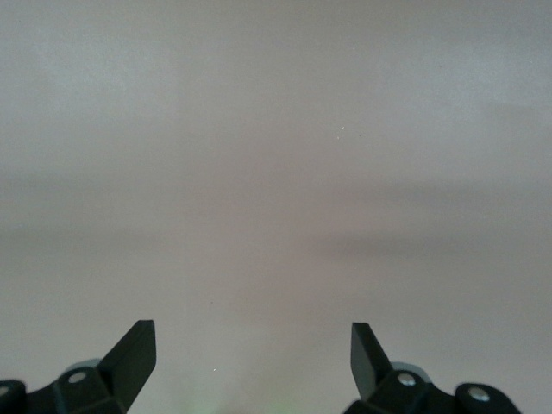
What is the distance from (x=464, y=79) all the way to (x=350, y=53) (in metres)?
0.175

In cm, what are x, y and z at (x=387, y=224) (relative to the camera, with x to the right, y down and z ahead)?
(17.8, 2.7, 54.3)

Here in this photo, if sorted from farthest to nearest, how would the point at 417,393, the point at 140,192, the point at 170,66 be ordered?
the point at 140,192 > the point at 170,66 > the point at 417,393

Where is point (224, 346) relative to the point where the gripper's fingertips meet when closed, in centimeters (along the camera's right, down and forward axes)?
(-8.5, 18.8, 43.4)

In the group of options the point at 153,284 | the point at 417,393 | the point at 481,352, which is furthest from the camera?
the point at 481,352

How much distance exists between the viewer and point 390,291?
1.879 feet

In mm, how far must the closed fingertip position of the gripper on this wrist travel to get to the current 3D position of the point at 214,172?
382

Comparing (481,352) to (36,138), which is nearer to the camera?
(36,138)

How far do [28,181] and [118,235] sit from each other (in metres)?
0.158

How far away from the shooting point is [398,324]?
59.0 centimetres

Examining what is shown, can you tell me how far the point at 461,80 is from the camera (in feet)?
1.604

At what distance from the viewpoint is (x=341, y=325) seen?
589 mm

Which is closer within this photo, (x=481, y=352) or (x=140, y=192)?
(x=140, y=192)

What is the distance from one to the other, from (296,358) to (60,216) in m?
0.469

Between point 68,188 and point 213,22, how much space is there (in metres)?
0.335

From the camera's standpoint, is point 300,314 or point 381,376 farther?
point 300,314

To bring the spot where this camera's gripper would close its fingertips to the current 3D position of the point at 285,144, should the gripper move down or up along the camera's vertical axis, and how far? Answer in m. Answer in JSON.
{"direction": "up", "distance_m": 0.157}

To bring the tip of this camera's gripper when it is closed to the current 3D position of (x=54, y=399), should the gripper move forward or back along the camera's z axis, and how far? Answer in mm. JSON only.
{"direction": "back", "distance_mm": 66}

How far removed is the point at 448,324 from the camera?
59.2cm

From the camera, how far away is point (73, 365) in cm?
60.1

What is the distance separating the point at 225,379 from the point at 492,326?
0.496 metres

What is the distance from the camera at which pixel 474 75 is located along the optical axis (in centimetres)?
48.7

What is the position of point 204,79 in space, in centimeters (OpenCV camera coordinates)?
(-10.7, -18.7, 48.3)

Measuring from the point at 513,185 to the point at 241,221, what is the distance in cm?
44.0

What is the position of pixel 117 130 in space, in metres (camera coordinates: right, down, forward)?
(-0.242, -0.117, 0.500)

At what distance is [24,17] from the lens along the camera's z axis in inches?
18.06

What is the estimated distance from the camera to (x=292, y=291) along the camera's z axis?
0.571 meters
